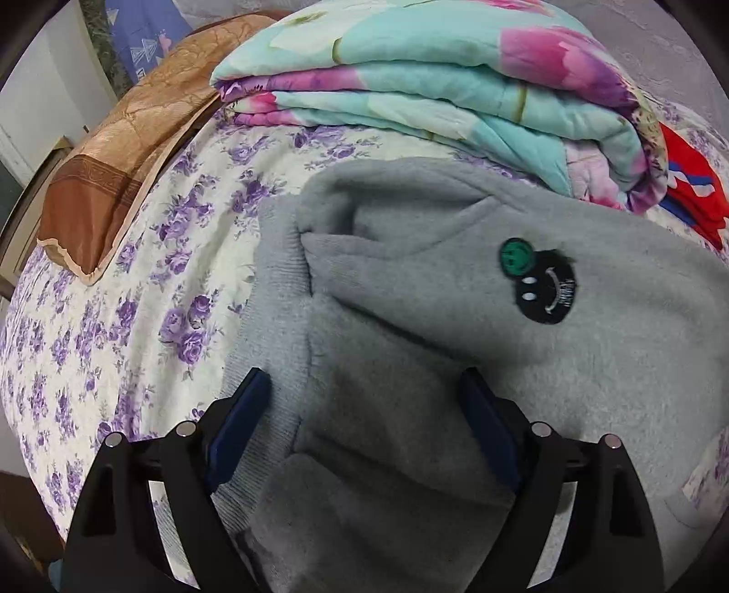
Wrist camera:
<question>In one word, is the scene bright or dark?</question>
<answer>Bright</answer>
<question>Distance from camera: which is greater, the floral bed sheet at (150, 283) or the point at (267, 441)? Return JSON.</question>
<answer>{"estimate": "floral bed sheet at (150, 283)"}</answer>
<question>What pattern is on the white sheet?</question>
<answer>It has a pattern of purple flowers.</answer>
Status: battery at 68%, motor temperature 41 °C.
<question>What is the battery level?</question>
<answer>68%</answer>
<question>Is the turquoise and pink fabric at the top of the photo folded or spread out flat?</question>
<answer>Folded up</answer>
<question>Is the distance from the camera to the point at (315, 186) greater than the distance to the point at (207, 289)? Return JSON.</question>
<answer>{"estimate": false}</answer>
